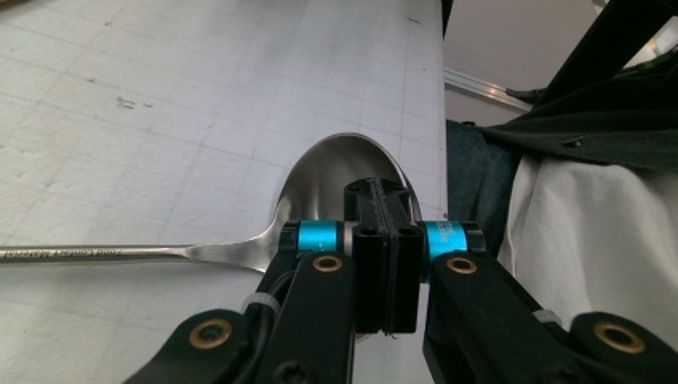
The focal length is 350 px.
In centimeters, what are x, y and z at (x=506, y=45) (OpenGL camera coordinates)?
(68.5, 60.1, -141.7)

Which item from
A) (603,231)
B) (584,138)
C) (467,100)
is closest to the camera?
(603,231)

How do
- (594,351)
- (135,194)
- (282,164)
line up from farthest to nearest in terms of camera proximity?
(282,164) > (135,194) > (594,351)

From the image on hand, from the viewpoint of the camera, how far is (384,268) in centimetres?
7.1

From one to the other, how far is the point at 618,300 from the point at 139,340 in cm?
25.4

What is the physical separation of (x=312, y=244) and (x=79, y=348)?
0.097m

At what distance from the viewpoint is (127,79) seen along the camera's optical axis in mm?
170

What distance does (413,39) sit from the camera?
9.64 inches

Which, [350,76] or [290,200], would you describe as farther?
[350,76]

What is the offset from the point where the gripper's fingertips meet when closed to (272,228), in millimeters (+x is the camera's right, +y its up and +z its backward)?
(-38, -8, -33)

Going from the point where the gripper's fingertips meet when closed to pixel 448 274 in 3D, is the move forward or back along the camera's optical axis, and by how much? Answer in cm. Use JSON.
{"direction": "back", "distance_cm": 4.9}

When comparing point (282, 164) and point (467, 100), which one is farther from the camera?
point (467, 100)

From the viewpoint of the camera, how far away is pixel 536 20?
5.112ft

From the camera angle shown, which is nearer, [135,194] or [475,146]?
[135,194]

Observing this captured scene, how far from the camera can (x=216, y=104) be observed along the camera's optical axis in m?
0.175

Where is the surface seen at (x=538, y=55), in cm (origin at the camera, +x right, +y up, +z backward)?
(83.1, 57.1, -144.0)

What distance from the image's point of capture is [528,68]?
1.381 meters

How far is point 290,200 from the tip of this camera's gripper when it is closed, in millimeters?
48

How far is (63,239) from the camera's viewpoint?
0.127 metres

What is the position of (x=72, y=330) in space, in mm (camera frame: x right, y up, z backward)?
(-89, -46, -115)

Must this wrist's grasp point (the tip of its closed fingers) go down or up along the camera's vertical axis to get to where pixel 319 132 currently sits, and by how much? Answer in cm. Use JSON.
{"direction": "up", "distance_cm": 3.9}

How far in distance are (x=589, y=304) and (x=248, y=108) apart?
0.778 ft

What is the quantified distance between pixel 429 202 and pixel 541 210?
138mm

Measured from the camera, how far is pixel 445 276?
2.52 inches

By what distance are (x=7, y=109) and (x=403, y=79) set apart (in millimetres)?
200

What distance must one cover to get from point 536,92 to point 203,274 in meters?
1.448

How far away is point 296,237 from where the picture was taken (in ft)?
0.246
